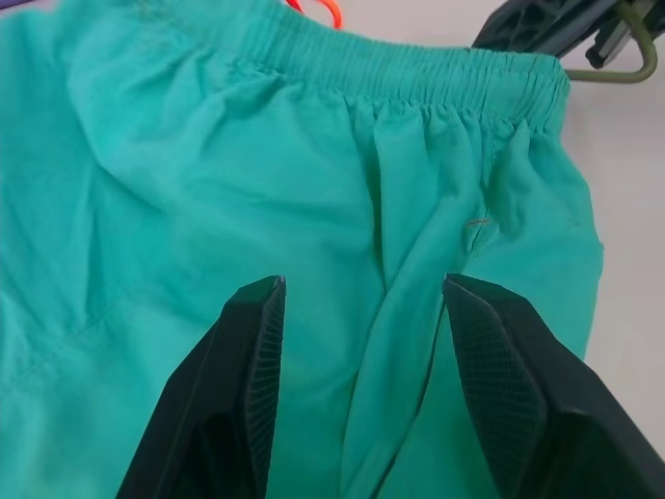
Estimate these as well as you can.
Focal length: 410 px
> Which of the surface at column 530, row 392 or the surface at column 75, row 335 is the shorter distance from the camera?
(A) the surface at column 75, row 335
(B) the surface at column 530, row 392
B
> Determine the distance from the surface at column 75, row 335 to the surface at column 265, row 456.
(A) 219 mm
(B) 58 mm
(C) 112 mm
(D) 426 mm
C
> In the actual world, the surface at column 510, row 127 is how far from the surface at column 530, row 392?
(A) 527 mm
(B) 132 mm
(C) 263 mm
B
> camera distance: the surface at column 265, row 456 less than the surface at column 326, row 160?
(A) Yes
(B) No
A
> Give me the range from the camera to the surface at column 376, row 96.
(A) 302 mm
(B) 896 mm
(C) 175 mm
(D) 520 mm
C
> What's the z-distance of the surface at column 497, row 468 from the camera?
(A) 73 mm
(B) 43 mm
A
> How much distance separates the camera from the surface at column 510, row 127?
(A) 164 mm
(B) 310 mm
A
